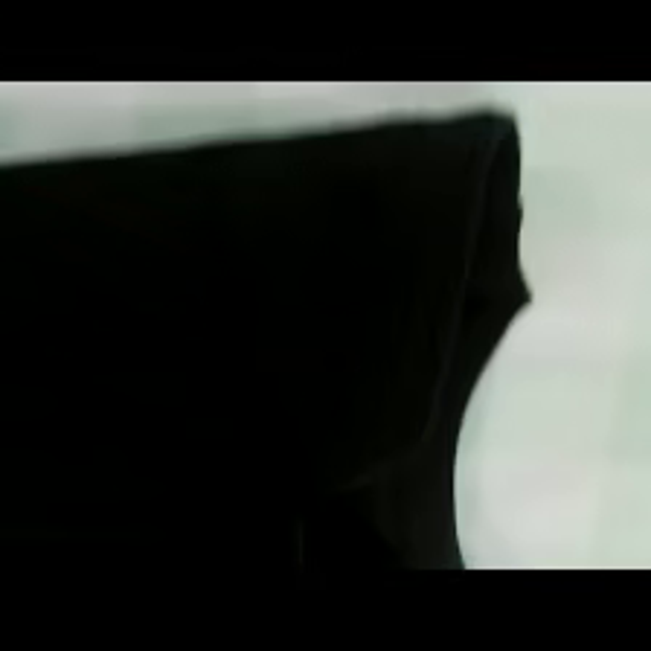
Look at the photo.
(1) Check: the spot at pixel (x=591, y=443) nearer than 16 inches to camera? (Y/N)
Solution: Y
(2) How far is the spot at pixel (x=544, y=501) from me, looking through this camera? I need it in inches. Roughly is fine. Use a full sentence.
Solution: The spot at pixel (x=544, y=501) sits 9 inches from the camera.
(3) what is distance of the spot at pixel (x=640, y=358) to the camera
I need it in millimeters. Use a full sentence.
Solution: In this image, the depth of the spot at pixel (x=640, y=358) is roughly 219 millimeters.
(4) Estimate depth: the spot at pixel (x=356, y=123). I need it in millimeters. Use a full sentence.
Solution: The range from the camera to the spot at pixel (x=356, y=123) is 203 millimeters.
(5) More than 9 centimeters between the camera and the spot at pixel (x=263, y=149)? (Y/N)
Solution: Y
